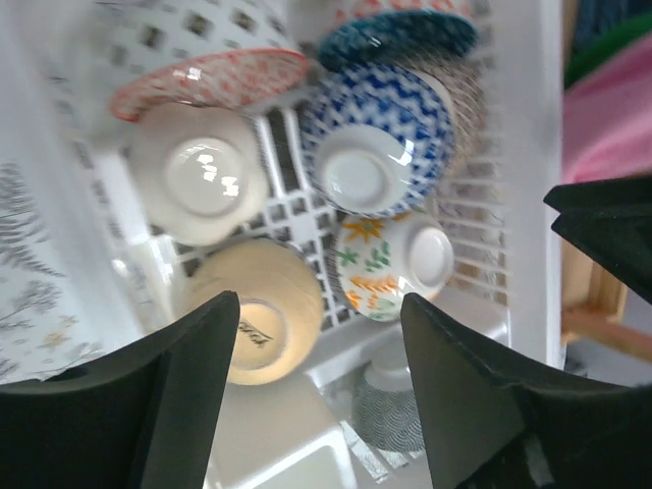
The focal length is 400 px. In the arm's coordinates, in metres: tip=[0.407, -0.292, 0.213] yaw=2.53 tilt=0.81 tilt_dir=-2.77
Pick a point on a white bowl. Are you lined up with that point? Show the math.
White bowl: at (200, 178)
Spot straight below the gripper: (217, 237)
Error right in the picture ≈ -0.010 m
Error up in the picture ≈ 0.039 m
Picture right, in the arm's axes = (cos(yaw), sin(yaw)) = (cos(2.53), sin(2.53)) = (-0.819, 0.574)
Picture up, in the arm's axes = (-sin(yaw), cos(yaw)) = (-0.574, -0.819)
Move = error right × picture right + error up × picture up = -0.010 × (-0.819, 0.574) + 0.039 × (-0.574, -0.819) = (-0.014, -0.038) m
Goal = tip + move = (0.407, -0.292) + (-0.014, -0.038) = (0.393, -0.330) m
Length of the move = √((-0.014)² + (-0.038)²) = 0.040 m
Lined up (within 0.02 m)? 0.040 ≥ 0.02, so no
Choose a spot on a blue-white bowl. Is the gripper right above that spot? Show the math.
Blue-white bowl: at (377, 126)
Spot straight below the gripper: (217, 237)
Error right in the picture ≈ 0.089 m
Error up in the picture ≈ 0.071 m
Picture right, in the arm's axes = (cos(yaw), sin(yaw)) = (cos(2.53), sin(2.53)) = (-0.819, 0.574)
Picture up, in the arm's axes = (-sin(yaw), cos(yaw)) = (-0.574, -0.819)
Move = error right × picture right + error up × picture up = 0.089 × (-0.819, 0.574) + 0.071 × (-0.574, -0.819) = (-0.114, -0.007) m
Goal = tip + move = (0.407, -0.292) + (-0.114, -0.007) = (0.293, -0.299) m
Length of the move = √((-0.114)² + (-0.007)²) = 0.114 m
Lined up (within 0.02 m)? 0.114 ≥ 0.02, so no
